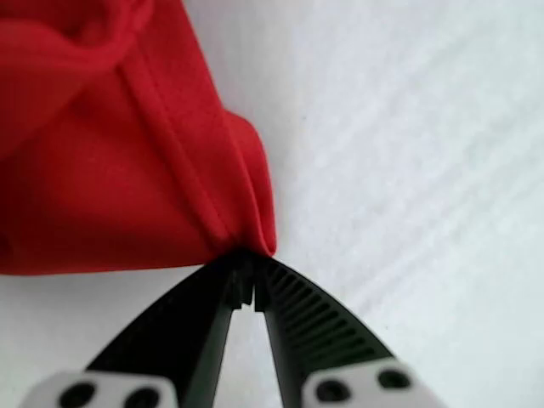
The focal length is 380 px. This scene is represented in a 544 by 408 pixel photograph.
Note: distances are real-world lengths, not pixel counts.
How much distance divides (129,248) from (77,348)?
64 mm

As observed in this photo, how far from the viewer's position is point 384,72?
0.481 ft

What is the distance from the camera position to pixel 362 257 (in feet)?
0.619

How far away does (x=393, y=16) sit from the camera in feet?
0.449

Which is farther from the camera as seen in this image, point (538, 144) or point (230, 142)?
point (538, 144)

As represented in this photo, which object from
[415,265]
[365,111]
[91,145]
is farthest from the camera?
[415,265]

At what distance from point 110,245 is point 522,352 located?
0.263 meters

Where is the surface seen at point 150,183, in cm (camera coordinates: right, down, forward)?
(-4.0, -0.7, 12.6)

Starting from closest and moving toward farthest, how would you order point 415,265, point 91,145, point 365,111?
point 91,145 → point 365,111 → point 415,265

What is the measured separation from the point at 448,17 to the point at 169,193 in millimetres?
118

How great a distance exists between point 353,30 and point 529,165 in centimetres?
10.9

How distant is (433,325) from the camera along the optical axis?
8.73 inches

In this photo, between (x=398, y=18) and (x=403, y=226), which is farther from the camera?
(x=403, y=226)

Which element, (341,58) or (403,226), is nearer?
(341,58)

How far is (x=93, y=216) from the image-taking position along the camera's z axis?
0.123m

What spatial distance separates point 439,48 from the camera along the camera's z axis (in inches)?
5.73

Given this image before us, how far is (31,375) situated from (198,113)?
0.138 m

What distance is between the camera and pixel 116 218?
0.411ft

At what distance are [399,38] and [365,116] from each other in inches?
1.18

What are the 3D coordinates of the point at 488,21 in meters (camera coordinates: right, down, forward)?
(0.081, -0.069, 0.144)

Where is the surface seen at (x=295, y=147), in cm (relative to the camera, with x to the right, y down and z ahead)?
(1.0, -2.3, 15.5)

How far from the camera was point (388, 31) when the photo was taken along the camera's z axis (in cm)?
13.9

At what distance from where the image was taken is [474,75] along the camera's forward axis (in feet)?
0.502
